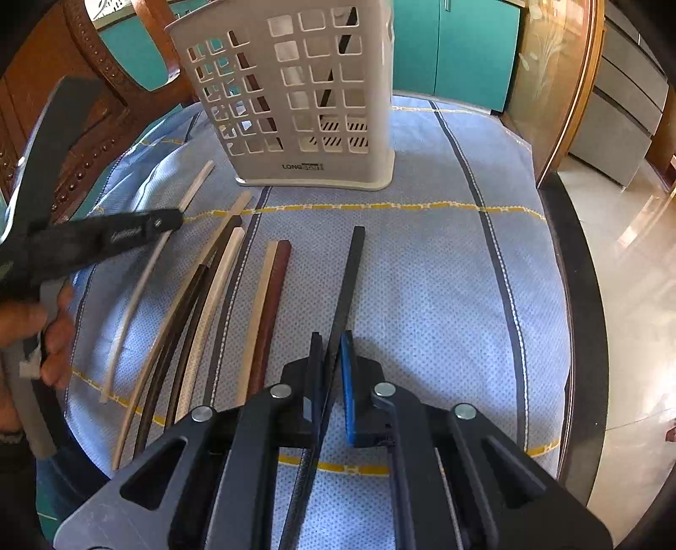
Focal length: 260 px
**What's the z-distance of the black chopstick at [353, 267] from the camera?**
0.149 metres.

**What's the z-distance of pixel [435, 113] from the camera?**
0.235 metres.

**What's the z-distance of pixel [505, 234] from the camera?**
0.148 metres.

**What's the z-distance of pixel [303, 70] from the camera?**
0.115 metres.

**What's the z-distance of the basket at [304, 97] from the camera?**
0.133 metres.

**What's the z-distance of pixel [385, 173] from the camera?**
0.184 metres.

